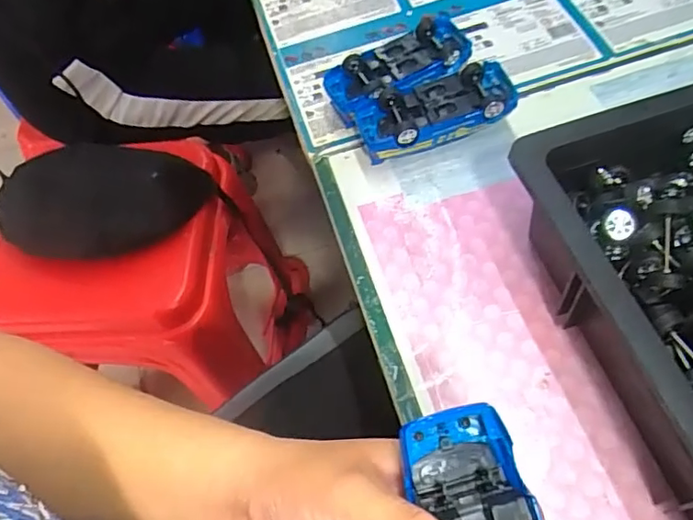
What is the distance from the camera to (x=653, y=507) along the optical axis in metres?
0.342

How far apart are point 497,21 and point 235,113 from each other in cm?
47.3

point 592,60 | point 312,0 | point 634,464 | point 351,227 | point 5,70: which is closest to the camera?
point 634,464

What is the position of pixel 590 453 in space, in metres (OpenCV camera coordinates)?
(0.155, 0.123, 0.358)

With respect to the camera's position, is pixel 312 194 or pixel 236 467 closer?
pixel 236 467

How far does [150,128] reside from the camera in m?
0.896

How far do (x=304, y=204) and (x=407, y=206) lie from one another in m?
0.963

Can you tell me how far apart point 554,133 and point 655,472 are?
0.226 metres

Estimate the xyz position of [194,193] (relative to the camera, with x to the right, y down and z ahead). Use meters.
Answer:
(-0.196, -0.086, 0.726)

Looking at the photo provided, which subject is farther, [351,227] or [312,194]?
[312,194]

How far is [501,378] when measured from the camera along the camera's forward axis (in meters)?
0.386

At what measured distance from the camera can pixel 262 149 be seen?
56.30 inches

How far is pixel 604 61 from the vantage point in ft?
1.844

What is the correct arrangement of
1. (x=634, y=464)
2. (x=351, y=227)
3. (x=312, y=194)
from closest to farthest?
(x=634, y=464), (x=351, y=227), (x=312, y=194)

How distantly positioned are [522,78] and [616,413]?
0.335 meters

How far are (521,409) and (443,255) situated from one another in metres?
0.130

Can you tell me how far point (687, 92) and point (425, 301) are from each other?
0.780 feet

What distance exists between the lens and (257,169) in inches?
57.28

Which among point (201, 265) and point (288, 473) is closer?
point (288, 473)

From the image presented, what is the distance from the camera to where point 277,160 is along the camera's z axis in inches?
56.11

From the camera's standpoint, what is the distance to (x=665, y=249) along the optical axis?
1.074ft

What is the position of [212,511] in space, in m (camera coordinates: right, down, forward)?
(-0.067, 0.126, 0.282)

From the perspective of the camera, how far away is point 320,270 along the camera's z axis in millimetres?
1366
